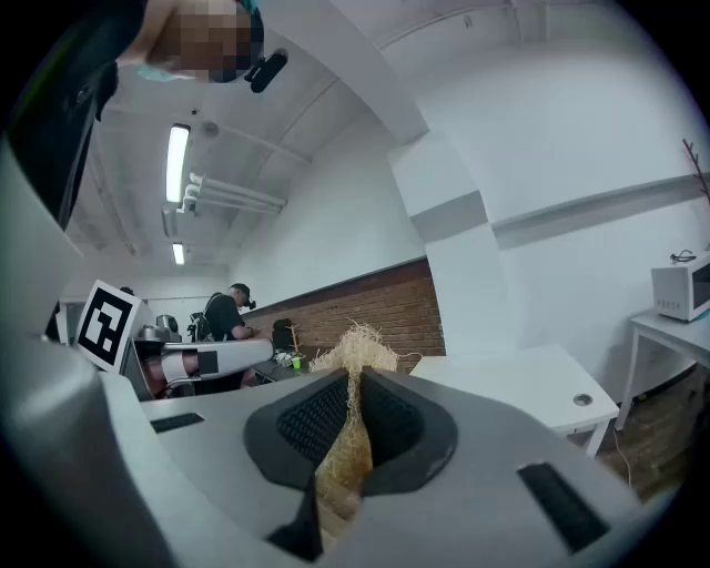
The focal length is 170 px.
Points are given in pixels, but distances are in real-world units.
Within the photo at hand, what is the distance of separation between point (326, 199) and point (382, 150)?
2.374ft

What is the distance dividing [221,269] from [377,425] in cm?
584.8

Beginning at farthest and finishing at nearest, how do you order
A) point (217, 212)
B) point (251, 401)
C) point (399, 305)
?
point (217, 212) → point (399, 305) → point (251, 401)

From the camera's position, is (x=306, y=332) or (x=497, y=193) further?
(x=306, y=332)

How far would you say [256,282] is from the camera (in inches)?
111.89

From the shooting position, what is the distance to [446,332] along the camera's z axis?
91.4 cm

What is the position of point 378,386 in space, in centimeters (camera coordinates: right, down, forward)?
(1.3, 5.8, 8.7)

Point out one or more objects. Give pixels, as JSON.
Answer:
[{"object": "white table", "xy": [521, 384]}, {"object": "scrubber", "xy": [345, 443]}]

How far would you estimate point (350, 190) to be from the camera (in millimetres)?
1428

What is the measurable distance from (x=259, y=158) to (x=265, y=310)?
2510 mm

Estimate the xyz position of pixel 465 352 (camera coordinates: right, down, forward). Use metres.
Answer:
(0.634, 0.390, 0.836)

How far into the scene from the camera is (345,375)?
0.100m

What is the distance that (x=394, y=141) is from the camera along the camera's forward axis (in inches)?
44.48

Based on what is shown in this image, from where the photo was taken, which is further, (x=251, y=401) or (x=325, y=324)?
(x=325, y=324)

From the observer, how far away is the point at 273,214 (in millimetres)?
2272

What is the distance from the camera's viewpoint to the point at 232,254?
3830 millimetres

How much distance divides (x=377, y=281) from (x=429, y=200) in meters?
0.782

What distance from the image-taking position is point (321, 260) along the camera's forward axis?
1680 millimetres
